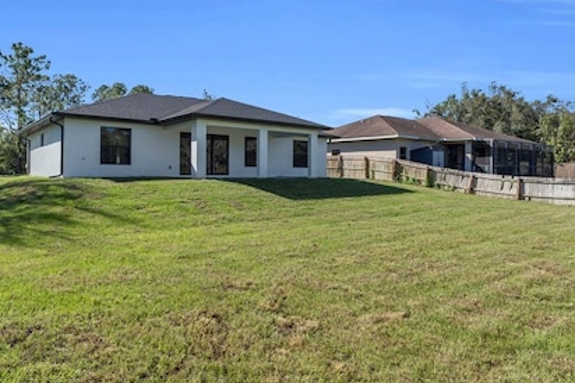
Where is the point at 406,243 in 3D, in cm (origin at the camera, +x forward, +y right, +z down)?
(831, 211, 93)

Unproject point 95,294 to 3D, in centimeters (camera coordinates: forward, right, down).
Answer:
(463, -210, 112)

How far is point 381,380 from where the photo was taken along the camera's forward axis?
3.30 m

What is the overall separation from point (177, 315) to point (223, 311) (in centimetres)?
46

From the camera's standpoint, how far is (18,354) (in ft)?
10.6

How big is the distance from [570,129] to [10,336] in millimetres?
41256

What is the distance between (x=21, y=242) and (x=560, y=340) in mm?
7685

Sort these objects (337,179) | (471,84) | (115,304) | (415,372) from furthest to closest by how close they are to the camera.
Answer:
(471,84) > (337,179) > (115,304) > (415,372)

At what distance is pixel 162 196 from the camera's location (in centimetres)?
1239

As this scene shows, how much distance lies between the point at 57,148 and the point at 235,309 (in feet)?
49.5

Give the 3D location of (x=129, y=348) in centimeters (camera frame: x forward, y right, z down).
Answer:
(344, -127, 125)

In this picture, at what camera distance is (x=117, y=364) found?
321 cm

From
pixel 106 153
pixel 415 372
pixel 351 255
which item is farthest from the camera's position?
pixel 106 153

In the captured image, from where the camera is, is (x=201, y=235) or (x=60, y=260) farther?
(x=201, y=235)

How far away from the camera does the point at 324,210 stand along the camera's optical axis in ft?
40.7

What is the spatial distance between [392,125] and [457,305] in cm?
2638

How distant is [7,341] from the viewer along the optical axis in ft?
11.1

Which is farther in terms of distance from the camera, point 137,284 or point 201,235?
point 201,235

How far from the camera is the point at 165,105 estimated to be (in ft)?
64.9

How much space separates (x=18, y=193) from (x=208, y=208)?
6.04 metres

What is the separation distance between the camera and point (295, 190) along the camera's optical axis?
15.5 m

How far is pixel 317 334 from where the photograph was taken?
4.03 metres
